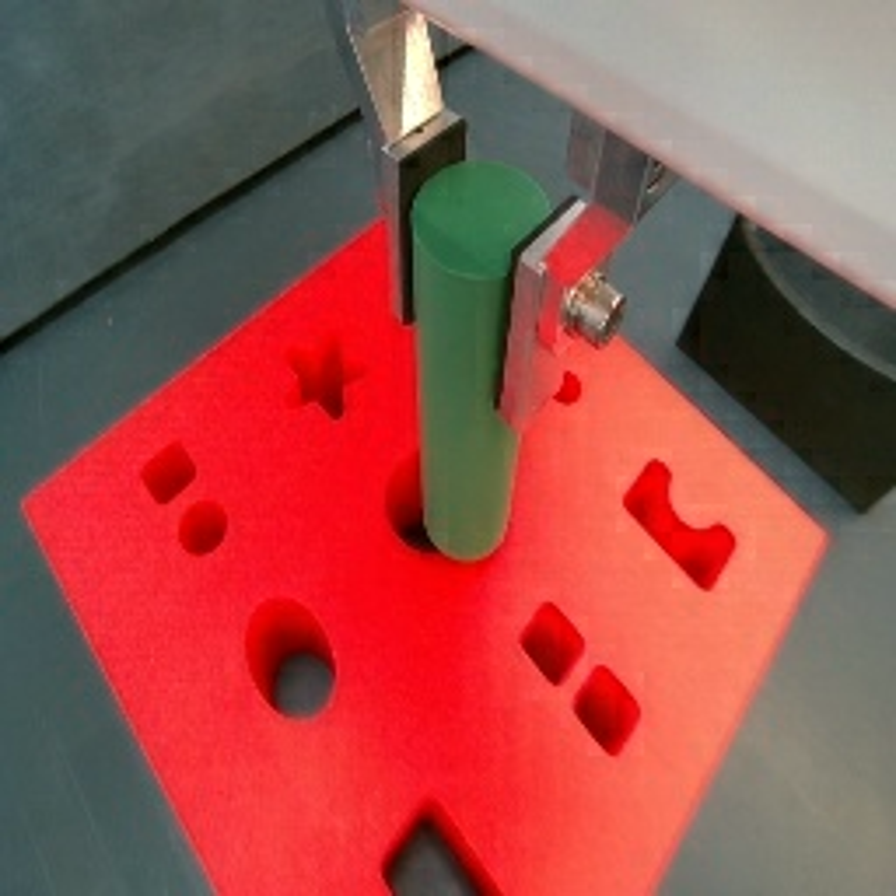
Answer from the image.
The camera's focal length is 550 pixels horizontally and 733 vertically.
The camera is 24.2cm above the table.
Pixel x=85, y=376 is 0.0cm above the table.
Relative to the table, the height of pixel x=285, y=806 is 5.0cm.
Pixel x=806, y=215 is 20.2cm above the table.
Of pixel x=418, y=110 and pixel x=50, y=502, pixel x=418, y=110 is higher.
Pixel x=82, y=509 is 4.9cm above the table.
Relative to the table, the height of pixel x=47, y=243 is 2.3cm.
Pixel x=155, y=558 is 4.9cm above the table.
